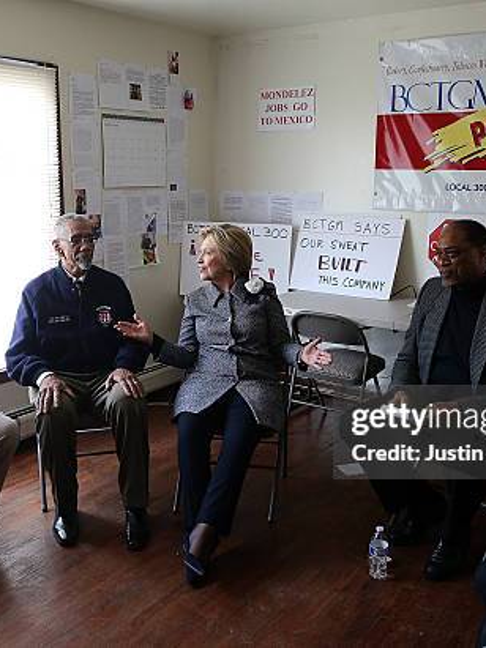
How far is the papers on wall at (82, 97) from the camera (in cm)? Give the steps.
Endpoints: (82, 73), (82, 116)
Physical size ≈ 23.7 cm
Size in pixels = 116 - 73 = 43 px
Focal length ≈ 670 px
Depth = focal length * physical size / size in pixels = 670 * 23.7 / 43 = 369.3 cm
